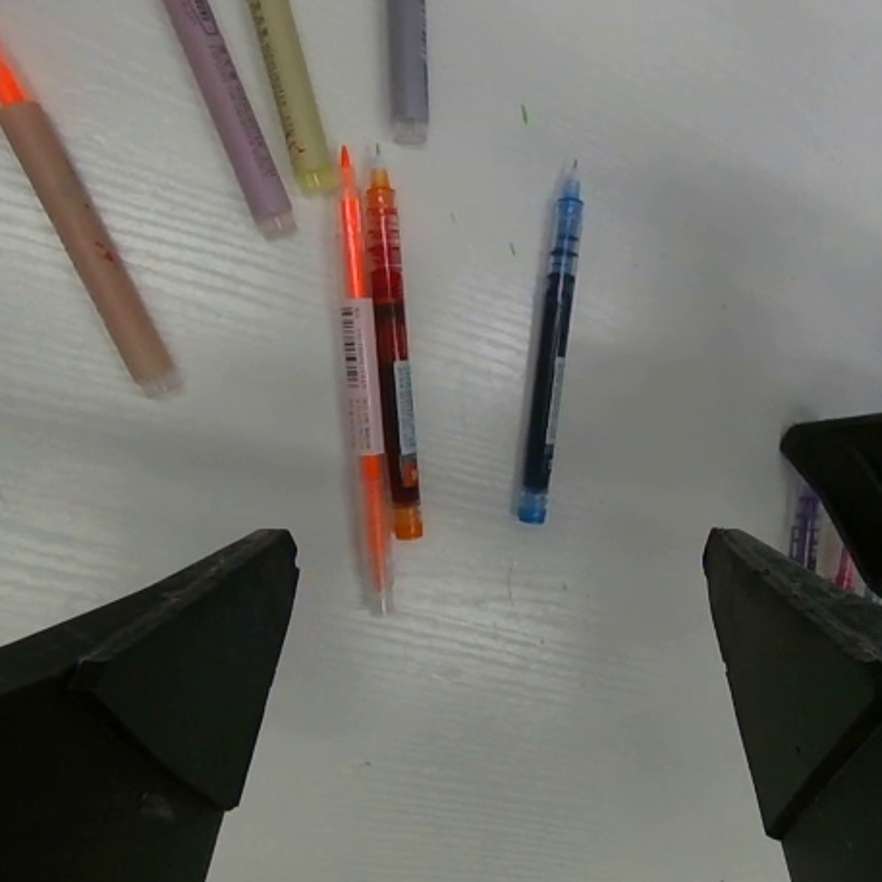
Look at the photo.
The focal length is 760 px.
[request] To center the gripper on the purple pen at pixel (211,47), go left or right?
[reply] left
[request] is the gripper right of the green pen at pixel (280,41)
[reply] Yes.
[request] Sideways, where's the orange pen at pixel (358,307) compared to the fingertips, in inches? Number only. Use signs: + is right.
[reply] -2
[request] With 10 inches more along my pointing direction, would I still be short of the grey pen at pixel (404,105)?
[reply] No.
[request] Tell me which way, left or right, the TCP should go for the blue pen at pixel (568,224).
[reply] right
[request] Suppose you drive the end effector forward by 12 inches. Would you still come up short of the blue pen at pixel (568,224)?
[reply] No.
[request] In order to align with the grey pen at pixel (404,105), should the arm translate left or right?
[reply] left
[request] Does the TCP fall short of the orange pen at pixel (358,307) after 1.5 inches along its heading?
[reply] Yes.
